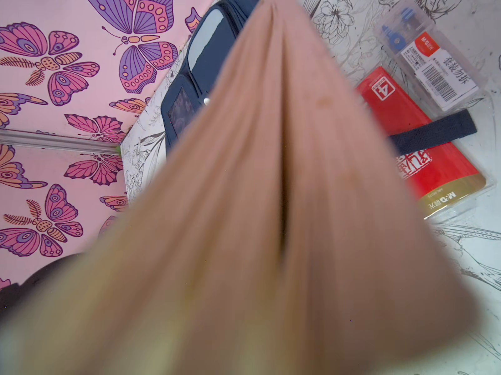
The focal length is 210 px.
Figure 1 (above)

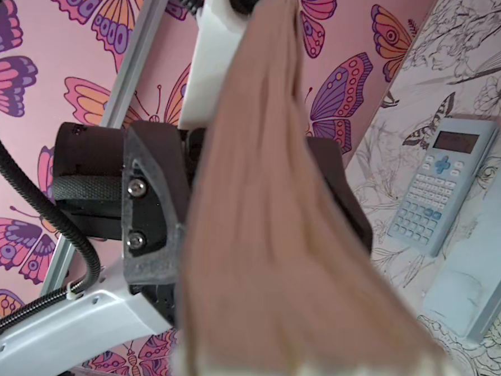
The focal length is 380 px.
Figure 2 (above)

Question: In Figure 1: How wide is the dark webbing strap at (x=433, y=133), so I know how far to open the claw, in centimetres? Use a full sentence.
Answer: The span of the dark webbing strap at (x=433, y=133) from edge to edge is 2.4 centimetres.

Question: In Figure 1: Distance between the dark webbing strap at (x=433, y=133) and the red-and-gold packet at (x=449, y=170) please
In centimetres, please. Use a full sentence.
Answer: The estimated distance from the red-and-gold packet at (x=449, y=170) to the dark webbing strap at (x=433, y=133) is 3.8 centimetres.

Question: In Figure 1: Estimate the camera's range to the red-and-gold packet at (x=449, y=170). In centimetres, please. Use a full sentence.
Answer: From the lens, the red-and-gold packet at (x=449, y=170) is about 21.2 centimetres away.

